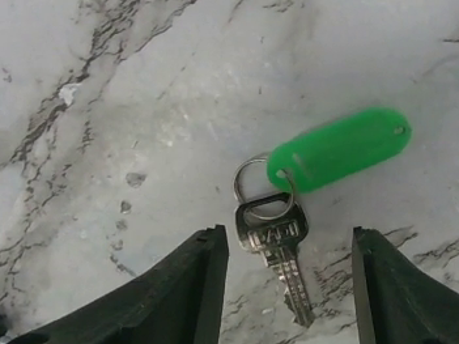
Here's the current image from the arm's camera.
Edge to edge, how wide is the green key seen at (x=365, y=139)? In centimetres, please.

Approximately 1.8 centimetres.

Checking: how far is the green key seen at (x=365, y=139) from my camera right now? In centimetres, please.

I'd estimate 16.2 centimetres.

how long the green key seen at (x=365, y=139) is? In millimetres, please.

I make the green key seen at (x=365, y=139) about 49 millimetres.

